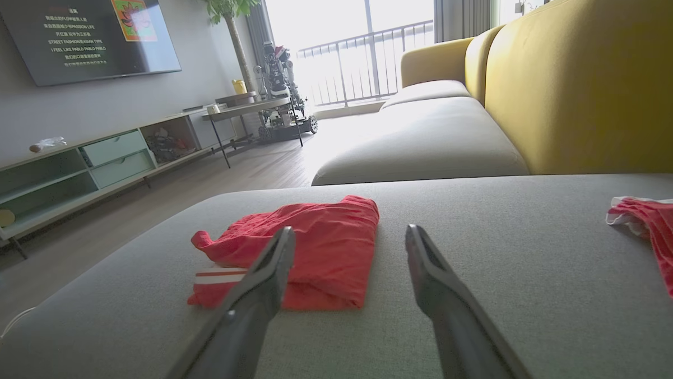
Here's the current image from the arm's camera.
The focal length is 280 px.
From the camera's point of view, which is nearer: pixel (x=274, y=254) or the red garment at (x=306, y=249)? pixel (x=274, y=254)
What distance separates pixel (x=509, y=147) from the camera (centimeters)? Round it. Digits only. 68
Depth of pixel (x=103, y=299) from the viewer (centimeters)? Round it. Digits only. 38
